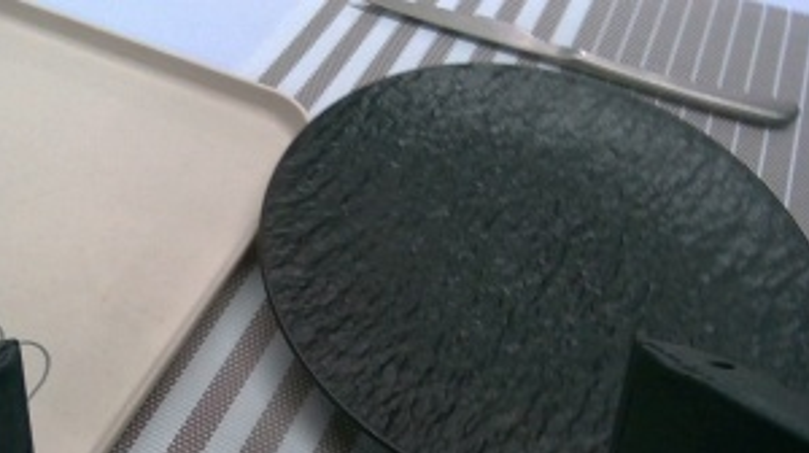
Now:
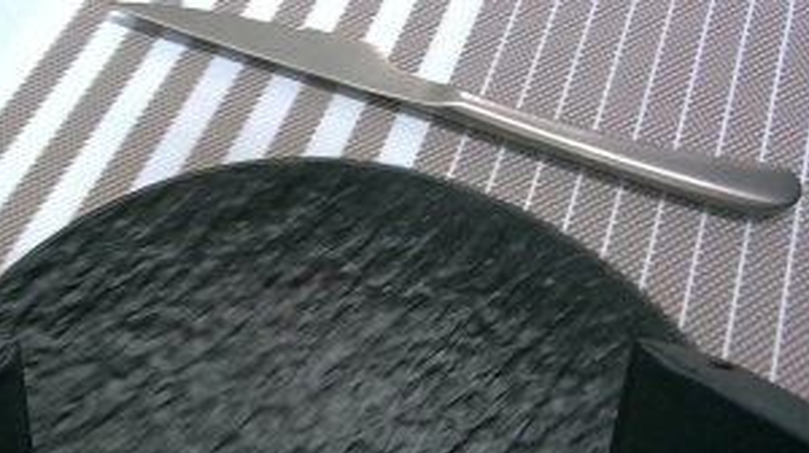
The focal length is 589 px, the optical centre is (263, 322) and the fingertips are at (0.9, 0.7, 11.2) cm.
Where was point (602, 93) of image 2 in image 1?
[670, 55]
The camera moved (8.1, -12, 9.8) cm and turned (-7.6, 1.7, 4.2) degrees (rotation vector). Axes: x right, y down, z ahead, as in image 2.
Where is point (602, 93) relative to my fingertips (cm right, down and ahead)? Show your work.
Match in image 1: (670, 55)
Lens distortion: small
Corrected for the turn = (670, 55) rotated by (7.6, -1.7, -4.2) degrees = (650, -70)
Shift in y = -70 − 93 = -163 px
Pixels from centre = -70 − 322 = -392 px
Depth = (focal length × move down − pixels from centre × move ahead) / shift = (589 × (-12) − (-392) × 9.8) / (-163) = (-7068 − (-3841.6)) / (-163) = -3226.4 / (-163) = 19.8 cm
Right of the camera = (x − centre x) × depth / focal length = (602 − 263) × 19.8 / 589 = 11.4 cm
Down from the camera = (y − centre y) × depth / focal length = (93 − 322) × 19.8 / 589 = -7.7 cm
Offset = (right, down, depth) − fingertips = (11.4, -7.7, 19.8) − (0.9, 0.7, 11.2) = (10.5, -8.4, 8.6) cm
Between the fingers? no
